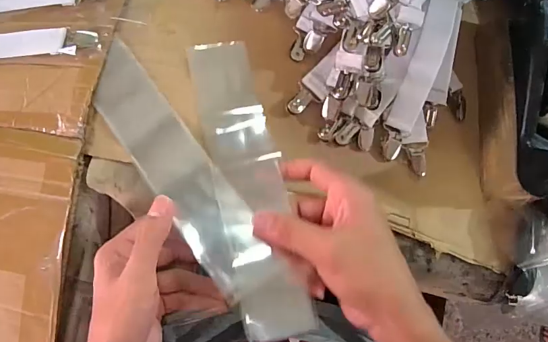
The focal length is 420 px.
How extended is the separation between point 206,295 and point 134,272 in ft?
0.288

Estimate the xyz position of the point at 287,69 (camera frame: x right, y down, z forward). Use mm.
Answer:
(14, -92, 367)

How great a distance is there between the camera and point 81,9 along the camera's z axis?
0.334 metres

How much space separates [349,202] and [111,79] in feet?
0.733

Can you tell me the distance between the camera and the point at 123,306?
0.247 m

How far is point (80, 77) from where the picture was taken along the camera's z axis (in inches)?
12.79

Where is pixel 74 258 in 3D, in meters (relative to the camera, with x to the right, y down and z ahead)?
(-0.174, 0.072, 0.327)

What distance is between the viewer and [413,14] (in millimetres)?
323

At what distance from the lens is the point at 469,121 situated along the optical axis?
408mm

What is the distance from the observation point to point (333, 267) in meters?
0.262

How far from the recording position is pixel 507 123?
1.201 feet

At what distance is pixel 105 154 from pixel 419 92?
27.6 centimetres

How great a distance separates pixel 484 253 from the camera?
383 mm

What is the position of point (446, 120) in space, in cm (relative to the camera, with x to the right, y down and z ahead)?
(17.7, -5.9, 40.0)

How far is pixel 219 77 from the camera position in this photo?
1.154 ft
